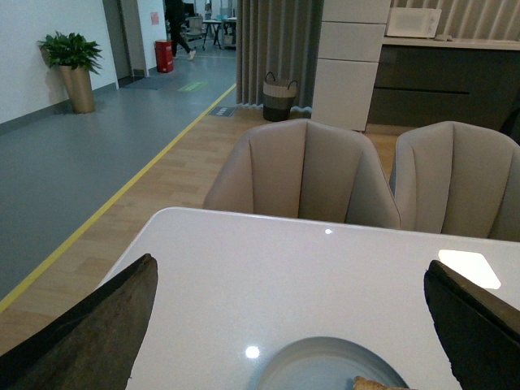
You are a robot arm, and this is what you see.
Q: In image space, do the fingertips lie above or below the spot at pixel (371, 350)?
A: Above.
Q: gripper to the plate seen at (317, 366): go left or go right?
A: right
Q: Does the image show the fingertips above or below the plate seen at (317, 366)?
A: Above.
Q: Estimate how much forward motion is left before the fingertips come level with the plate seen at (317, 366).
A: 19.2 centimetres.
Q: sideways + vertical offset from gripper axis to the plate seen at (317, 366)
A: 7.1 centimetres right, then 35.0 centimetres down.
